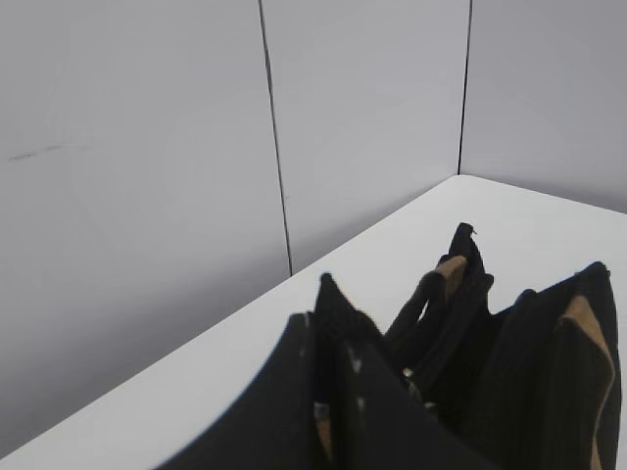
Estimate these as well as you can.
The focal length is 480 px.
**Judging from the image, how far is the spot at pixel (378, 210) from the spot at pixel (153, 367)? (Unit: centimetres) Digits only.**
41.5

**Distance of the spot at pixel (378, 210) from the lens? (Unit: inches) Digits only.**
30.3

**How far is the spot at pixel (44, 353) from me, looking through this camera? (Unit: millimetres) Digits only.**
484

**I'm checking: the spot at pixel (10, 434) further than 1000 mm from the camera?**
no

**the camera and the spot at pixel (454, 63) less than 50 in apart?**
yes

